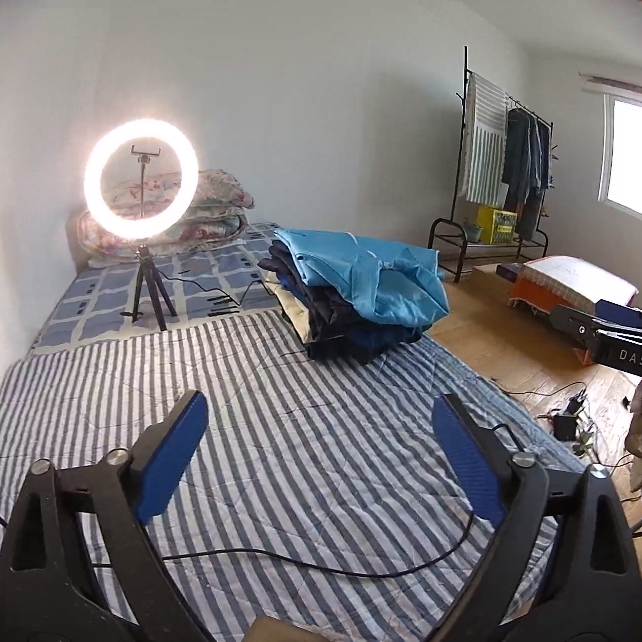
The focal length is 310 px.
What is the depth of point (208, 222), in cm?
121.9
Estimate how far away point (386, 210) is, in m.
2.229
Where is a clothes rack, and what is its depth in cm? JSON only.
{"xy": [454, 241], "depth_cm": 204.1}
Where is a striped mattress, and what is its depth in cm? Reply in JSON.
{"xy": [322, 464], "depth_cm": 40.4}
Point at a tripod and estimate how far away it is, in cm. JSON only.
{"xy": [146, 270], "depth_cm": 63.9}
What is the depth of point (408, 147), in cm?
202.5
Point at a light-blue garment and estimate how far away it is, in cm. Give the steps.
Position in the image: (390, 282)
Edges: (295, 266), (445, 292)
Size in the image = sqrt((445 - 295)^2 + (292 - 266)^2) = 152 px
Physical size: about 27.6 cm
Depth = focal length * physical size / size in the image = 310 * 27.6 / 152 = 56.3 cm
